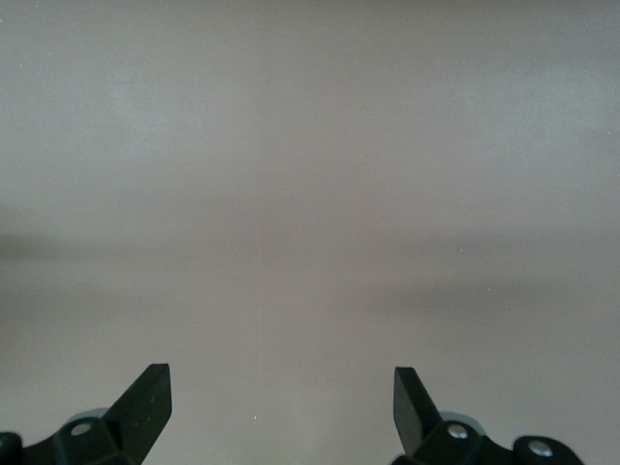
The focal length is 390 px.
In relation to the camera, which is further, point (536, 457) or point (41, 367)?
point (41, 367)

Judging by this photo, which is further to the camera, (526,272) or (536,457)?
(526,272)

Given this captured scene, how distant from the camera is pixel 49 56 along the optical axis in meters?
0.522

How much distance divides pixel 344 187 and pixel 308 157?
6.9 centimetres

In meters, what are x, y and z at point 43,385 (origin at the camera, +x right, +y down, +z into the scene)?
(-0.426, 0.244, 0.606)

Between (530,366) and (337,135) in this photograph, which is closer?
(337,135)

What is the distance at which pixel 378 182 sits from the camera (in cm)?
55.5

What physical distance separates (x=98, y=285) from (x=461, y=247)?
55.0 centimetres

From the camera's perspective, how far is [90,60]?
20.61 inches

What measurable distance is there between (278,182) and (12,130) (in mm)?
382

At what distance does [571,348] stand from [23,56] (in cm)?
91.2

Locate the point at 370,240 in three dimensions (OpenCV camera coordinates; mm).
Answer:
(90, 12, 570)

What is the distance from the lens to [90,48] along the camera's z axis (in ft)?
1.708

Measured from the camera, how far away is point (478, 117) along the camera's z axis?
1.768ft

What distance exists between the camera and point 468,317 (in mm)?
590

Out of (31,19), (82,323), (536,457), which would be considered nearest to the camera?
(536,457)

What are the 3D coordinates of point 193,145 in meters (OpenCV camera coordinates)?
(-0.164, -0.124, 0.544)

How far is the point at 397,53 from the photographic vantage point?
52.4 cm

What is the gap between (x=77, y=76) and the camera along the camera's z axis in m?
0.527

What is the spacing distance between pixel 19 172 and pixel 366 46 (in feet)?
1.718

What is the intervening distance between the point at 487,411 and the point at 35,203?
2.522 feet

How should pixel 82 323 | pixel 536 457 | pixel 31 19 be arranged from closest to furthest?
1. pixel 536 457
2. pixel 31 19
3. pixel 82 323

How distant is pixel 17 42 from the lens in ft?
1.704
